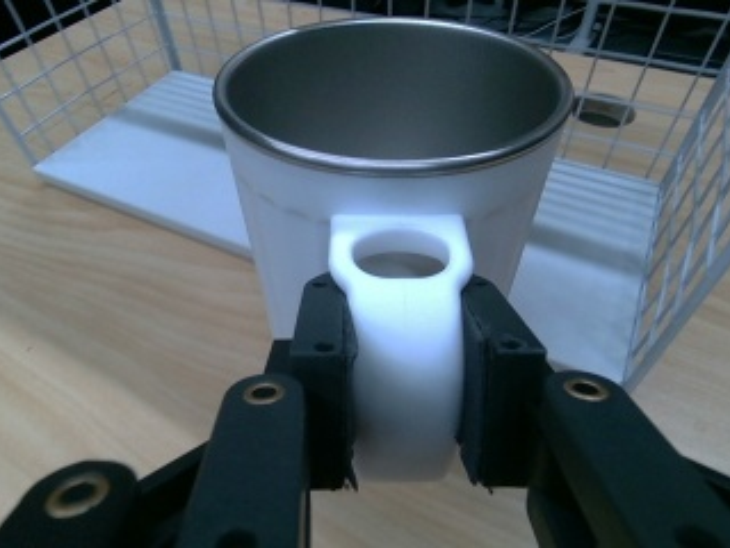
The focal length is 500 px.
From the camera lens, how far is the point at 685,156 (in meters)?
0.286

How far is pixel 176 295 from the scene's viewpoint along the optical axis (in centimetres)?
28.2

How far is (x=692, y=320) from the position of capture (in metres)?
0.259

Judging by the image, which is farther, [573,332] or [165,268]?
[165,268]

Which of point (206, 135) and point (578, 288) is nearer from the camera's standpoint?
point (578, 288)

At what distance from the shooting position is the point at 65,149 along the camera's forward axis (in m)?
0.355

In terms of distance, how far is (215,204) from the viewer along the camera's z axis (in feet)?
1.017

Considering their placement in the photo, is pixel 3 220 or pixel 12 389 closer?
pixel 12 389

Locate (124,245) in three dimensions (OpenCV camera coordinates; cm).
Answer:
(-15.2, -1.8, 31.0)

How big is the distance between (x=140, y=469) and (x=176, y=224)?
147 mm

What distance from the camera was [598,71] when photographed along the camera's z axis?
426 mm

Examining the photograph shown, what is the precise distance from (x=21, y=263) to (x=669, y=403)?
36.7cm

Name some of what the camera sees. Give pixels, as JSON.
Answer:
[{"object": "mug", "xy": [391, 160]}]

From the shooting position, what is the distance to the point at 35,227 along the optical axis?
32.3 cm

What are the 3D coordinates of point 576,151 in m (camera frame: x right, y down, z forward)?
(0.150, -0.087, 0.354)

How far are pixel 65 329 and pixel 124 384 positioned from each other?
0.184 ft

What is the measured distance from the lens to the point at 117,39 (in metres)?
0.503

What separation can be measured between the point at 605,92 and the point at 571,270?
220 mm
